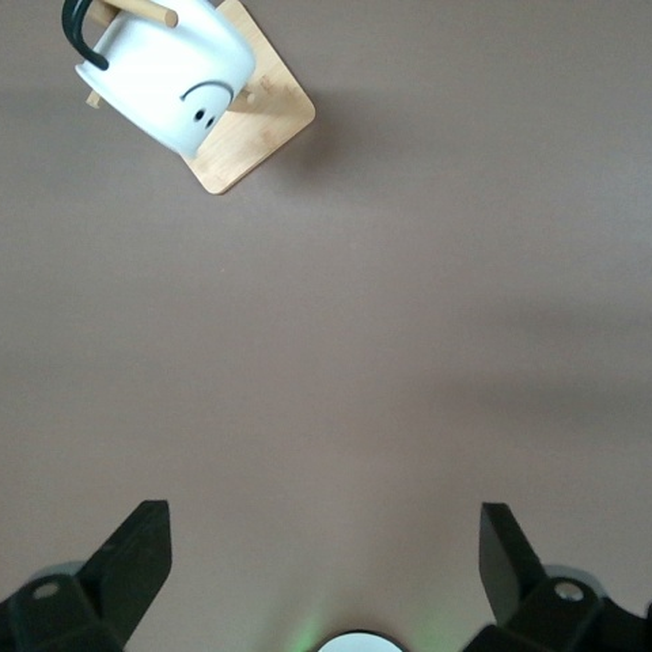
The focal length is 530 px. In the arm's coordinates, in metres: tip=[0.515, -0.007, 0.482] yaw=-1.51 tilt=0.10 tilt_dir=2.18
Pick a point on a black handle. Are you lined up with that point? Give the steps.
Black handle: at (72, 27)
Going straight down, the gripper lands at: (386, 325)
Gap right in the image ~ -0.171 m
Gap up in the image ~ 0.224 m
Image right, in the arm's axes = (cos(yaw), sin(yaw)) = (cos(-1.51), sin(-1.51)) = (0.061, -0.998)
Image up, in the arm's axes = (-sin(yaw), cos(yaw)) = (0.998, 0.061)
Move = gap right * image right + gap up * image up = -0.171 * (0.061, -0.998) + 0.224 * (0.998, 0.061) = (0.213, 0.184) m
Target = tip + move = (0.515, -0.007) + (0.213, 0.184) = (0.728, 0.177) m
Length of the move = sqrt(0.213**2 + 0.184**2) = 0.281 m
Lined up (within 0.02 m)? 0.281 >= 0.02, so no
